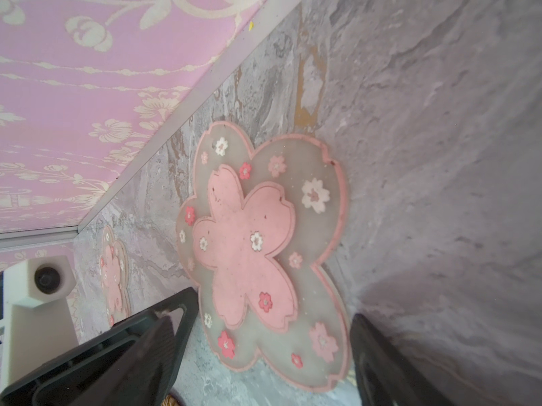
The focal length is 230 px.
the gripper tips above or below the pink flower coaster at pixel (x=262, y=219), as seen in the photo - below
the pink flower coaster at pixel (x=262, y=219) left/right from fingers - 1 mm to the right
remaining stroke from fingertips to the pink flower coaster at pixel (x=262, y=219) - 50 mm
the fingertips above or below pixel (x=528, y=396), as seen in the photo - above
